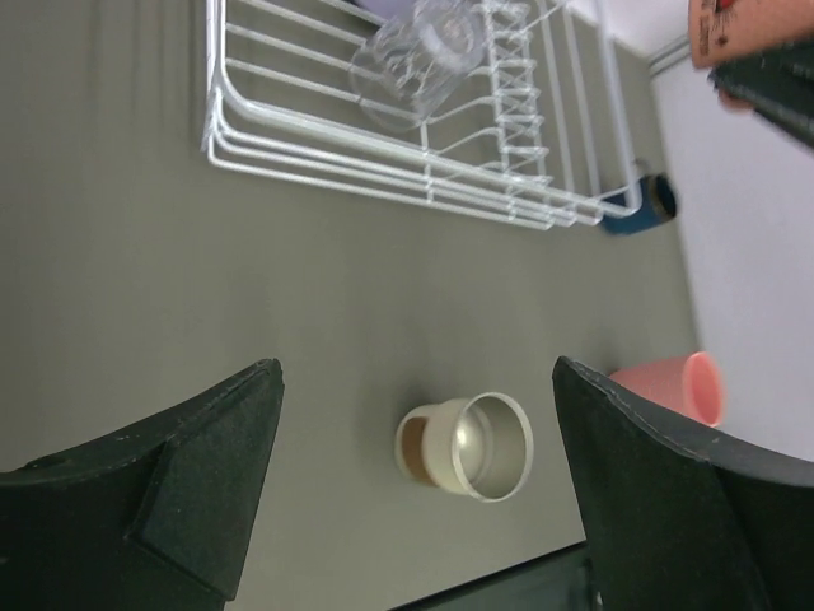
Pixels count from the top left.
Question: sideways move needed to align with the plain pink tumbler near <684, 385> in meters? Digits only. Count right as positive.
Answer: +0.272

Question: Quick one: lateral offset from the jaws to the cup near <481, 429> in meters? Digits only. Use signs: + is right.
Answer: +0.053

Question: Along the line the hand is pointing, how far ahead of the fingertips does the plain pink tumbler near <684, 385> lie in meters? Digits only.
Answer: 0.182

